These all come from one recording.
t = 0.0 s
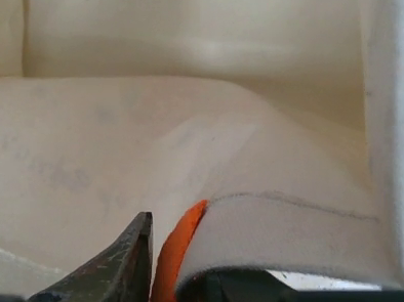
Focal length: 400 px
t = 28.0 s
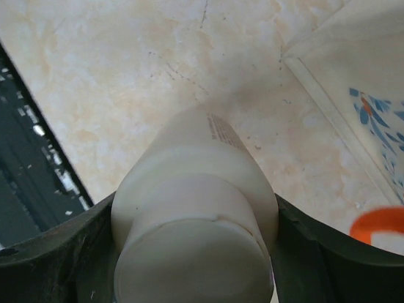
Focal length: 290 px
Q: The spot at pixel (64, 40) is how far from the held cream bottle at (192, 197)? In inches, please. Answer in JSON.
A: {"estimate_in": 9.8}
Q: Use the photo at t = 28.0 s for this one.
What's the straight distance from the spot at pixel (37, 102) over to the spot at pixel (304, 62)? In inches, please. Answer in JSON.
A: {"estimate_in": 10.4}
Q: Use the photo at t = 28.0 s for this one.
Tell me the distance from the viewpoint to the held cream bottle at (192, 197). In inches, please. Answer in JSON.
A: {"estimate_in": 3.7}
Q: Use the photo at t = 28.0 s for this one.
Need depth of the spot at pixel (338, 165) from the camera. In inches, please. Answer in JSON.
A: {"estimate_in": 11.6}
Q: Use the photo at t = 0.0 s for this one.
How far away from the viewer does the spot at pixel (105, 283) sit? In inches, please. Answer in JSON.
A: {"estimate_in": 3.2}
